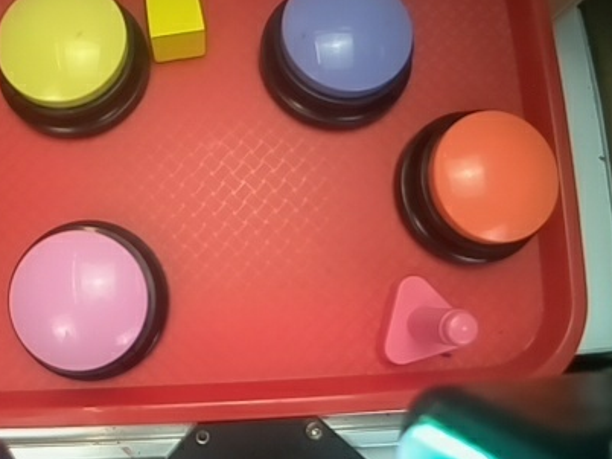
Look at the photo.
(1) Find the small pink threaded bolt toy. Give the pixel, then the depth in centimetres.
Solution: 427,327, 27.9 centimetres
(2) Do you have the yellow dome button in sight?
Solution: yep
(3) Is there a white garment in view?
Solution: nope
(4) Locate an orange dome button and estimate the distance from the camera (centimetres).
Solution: 494,177, 27.2 centimetres
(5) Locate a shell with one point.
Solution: I'd need a view that shows the shell, and this one doesn't.
